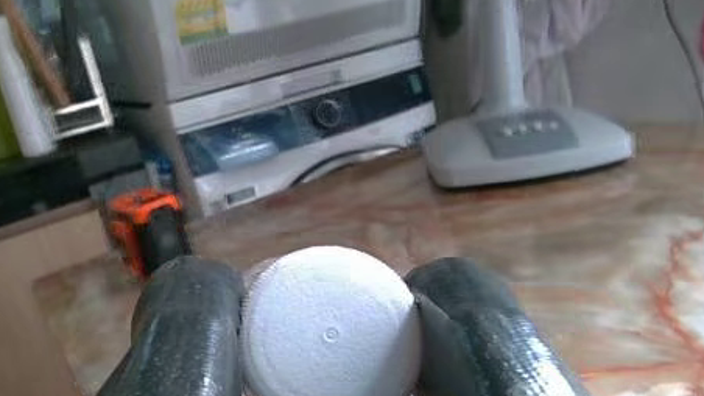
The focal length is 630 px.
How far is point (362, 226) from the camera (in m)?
0.70
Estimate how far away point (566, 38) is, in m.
1.02
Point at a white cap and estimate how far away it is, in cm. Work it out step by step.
Pixel: (329, 318)
Endpoints: (242, 340), (419, 340)
Apparent span = 419 - 242 = 177 px
Actual span ≈ 2.6 cm
Depth = focal length · actual span / apparent span = 630 · 2.6 / 177 = 9.3 cm
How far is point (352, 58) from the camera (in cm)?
113.3
